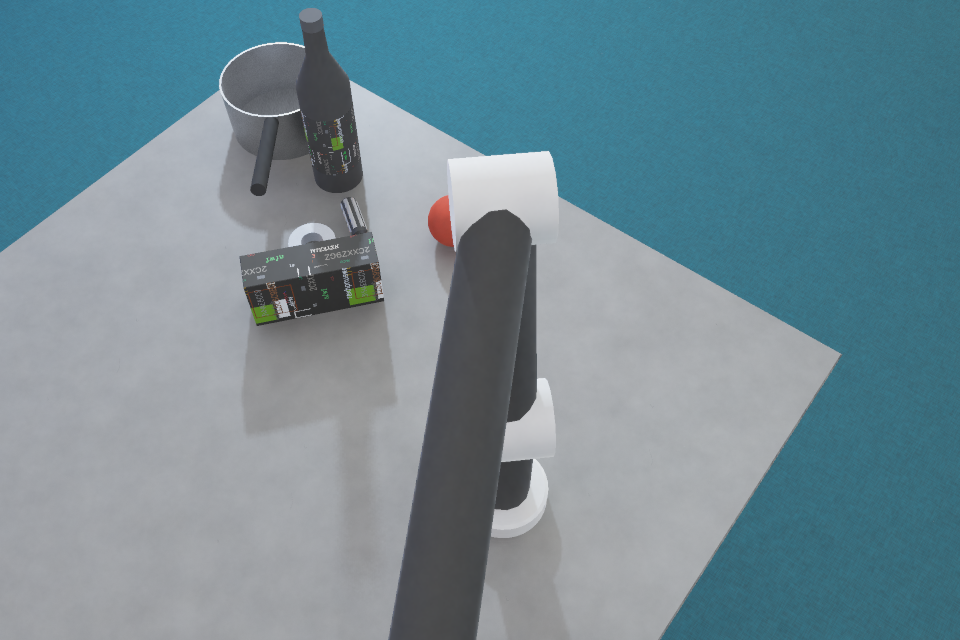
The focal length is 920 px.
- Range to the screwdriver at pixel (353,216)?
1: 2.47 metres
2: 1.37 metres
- 2
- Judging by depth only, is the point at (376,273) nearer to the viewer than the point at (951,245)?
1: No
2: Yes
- 2
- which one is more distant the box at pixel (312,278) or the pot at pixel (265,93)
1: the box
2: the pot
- 2
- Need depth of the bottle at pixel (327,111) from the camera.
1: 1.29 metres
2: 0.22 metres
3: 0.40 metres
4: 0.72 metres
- 1
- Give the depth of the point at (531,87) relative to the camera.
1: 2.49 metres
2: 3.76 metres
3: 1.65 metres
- 1
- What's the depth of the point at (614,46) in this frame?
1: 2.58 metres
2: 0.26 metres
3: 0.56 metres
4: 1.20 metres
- 1
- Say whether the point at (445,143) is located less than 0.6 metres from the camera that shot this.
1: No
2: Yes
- 1
